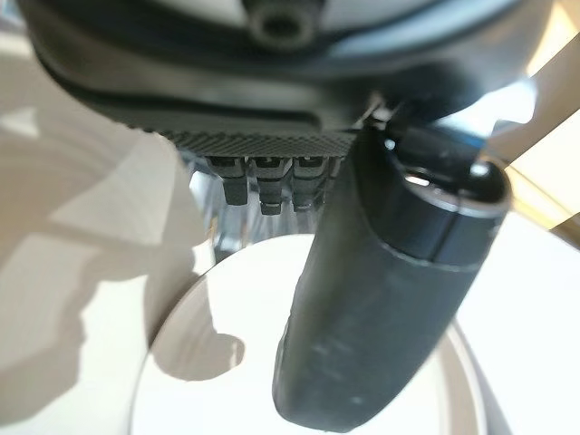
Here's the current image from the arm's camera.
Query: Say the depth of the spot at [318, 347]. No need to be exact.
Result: Maybe 7 centimetres.
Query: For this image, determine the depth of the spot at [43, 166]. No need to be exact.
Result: Roughly 9 centimetres from the viewpoint.
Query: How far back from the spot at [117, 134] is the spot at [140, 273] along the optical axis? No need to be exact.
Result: Around 2 centimetres, I think.
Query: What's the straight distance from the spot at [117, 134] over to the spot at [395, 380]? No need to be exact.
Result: 14 centimetres or so.
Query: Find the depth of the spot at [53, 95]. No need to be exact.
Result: It's about 9 centimetres away.
